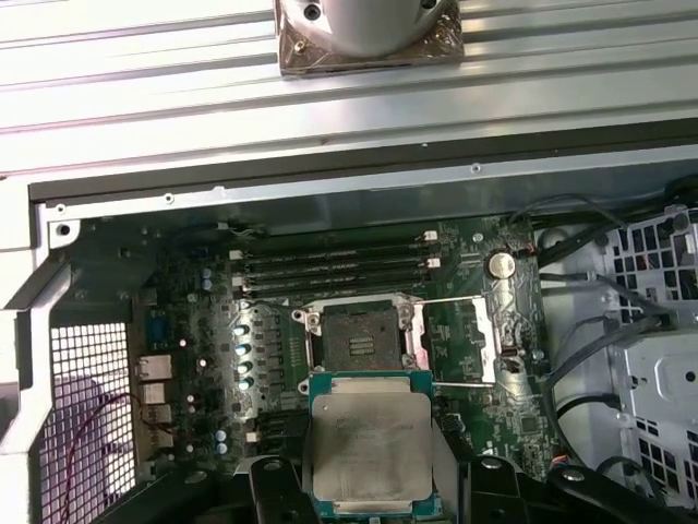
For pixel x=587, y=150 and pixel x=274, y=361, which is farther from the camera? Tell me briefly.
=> It would be pixel x=274, y=361.
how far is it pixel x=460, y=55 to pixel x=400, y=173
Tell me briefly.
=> I'd say 232 millimeters.
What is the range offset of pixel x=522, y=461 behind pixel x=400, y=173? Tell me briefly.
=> by 132 millimeters
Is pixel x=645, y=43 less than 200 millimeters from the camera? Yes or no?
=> no
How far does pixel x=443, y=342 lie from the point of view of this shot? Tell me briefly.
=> Close to 333 millimeters.
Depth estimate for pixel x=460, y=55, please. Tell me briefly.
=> Somewhere near 364 millimeters.
